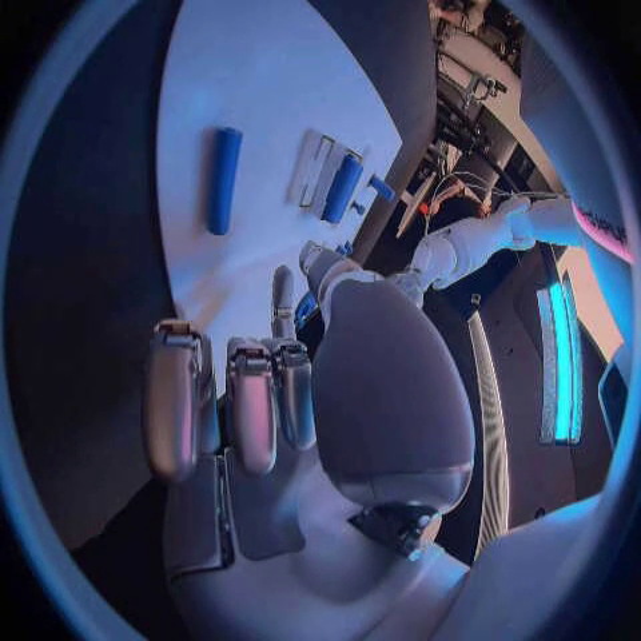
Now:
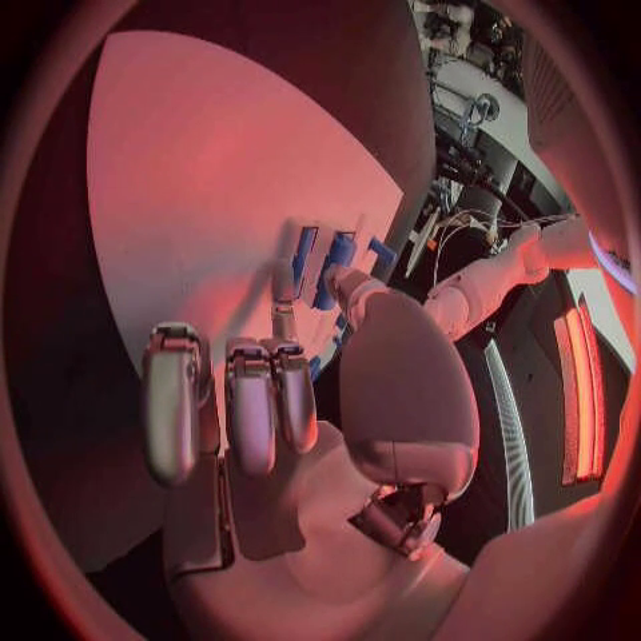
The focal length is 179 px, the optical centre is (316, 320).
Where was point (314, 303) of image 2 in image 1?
[323, 216]
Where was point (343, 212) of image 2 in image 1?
[351, 141]
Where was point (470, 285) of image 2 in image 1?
[460, 239]
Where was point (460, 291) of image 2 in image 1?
[449, 243]
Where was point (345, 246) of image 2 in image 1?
[353, 165]
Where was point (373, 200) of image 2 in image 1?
[376, 139]
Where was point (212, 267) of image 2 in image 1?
[246, 150]
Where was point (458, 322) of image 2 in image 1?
[446, 270]
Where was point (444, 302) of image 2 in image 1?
[433, 250]
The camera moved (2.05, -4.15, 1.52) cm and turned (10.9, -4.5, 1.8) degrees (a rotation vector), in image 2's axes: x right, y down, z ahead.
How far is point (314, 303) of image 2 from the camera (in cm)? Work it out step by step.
In image 1: (323, 216)
Lens distortion: too large to triangulate
Estimated depth ~ 17.8 cm
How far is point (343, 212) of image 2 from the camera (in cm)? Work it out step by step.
In image 1: (351, 141)
Lens distortion: too large to triangulate
Estimated depth ~ 17.2 cm
